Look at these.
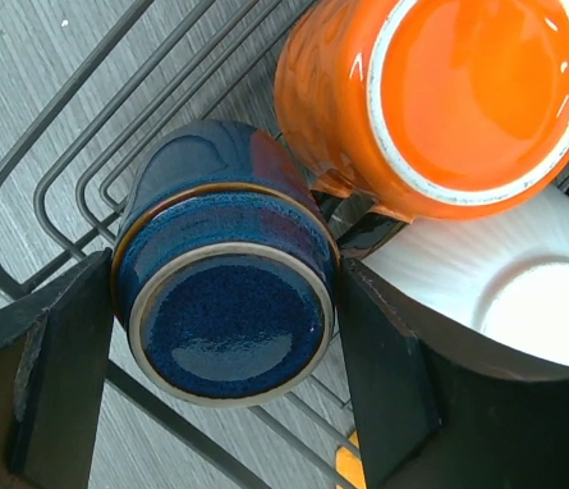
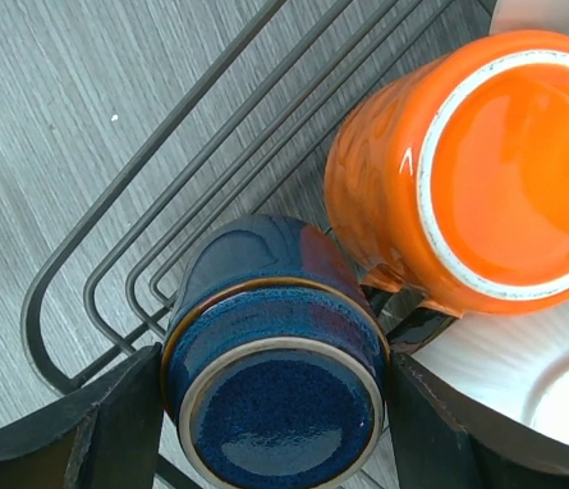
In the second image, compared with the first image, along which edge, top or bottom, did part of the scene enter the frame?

top

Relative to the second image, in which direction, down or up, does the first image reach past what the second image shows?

down

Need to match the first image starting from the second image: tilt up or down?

down

